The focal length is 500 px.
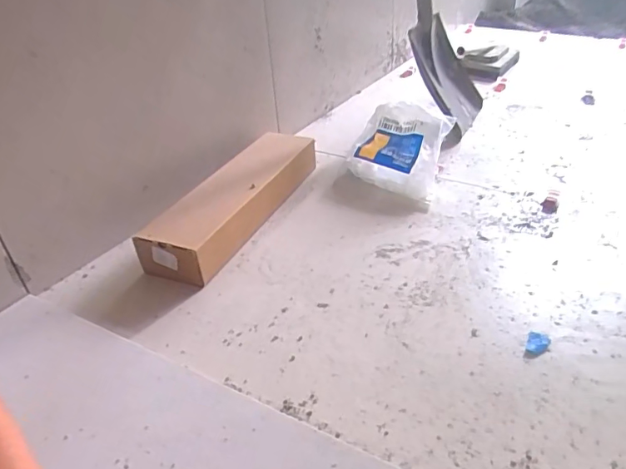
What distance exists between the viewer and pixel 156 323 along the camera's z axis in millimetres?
682

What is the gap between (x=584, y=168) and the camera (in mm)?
991

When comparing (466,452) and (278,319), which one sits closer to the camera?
(466,452)

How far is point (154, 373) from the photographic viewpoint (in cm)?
59.7

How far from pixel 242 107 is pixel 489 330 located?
0.66 m

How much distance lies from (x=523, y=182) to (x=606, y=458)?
23.00 inches

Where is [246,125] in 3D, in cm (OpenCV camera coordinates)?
(-13.3, -22.4, 103.3)

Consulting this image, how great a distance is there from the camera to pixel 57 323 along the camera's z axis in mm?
680

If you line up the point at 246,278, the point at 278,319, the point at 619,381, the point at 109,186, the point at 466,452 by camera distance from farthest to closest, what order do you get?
1. the point at 109,186
2. the point at 246,278
3. the point at 278,319
4. the point at 619,381
5. the point at 466,452

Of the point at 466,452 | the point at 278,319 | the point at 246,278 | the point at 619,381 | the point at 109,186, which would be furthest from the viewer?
the point at 109,186

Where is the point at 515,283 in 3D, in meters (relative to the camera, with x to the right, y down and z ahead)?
(0.293, 0.072, 0.697)

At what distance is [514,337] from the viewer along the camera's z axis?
0.62 metres

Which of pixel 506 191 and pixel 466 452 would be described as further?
pixel 506 191

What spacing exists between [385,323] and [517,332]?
0.17m

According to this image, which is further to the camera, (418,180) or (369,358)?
(418,180)

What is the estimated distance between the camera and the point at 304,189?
957mm

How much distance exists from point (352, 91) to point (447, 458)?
1085 mm

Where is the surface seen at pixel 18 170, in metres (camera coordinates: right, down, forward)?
(-0.394, -0.087, 0.711)

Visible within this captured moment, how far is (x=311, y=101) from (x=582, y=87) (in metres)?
0.77

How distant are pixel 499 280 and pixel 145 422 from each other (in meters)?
0.50

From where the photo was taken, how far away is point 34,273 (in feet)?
2.40

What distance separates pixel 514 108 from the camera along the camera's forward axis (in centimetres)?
128.3

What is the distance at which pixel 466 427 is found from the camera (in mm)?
518
